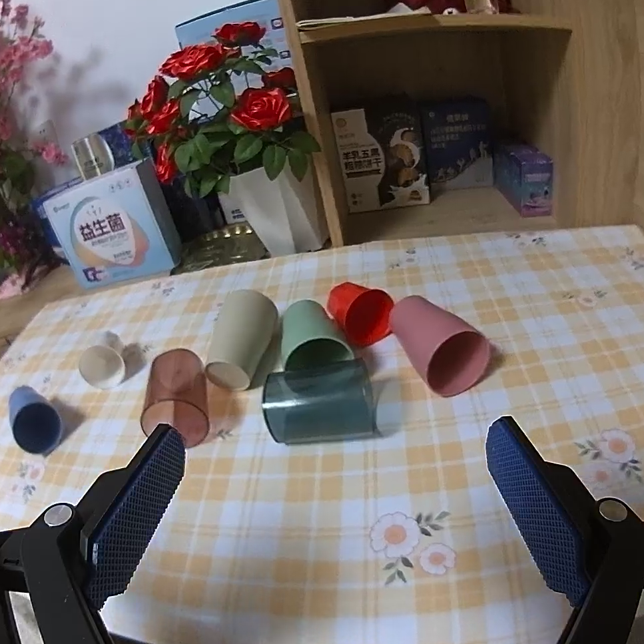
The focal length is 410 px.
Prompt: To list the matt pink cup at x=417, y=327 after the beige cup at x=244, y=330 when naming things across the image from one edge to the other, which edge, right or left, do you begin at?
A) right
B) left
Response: B

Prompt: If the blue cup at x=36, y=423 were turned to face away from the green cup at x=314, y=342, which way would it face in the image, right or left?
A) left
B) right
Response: A

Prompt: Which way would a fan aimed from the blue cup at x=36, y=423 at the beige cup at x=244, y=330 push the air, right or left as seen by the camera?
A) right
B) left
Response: A

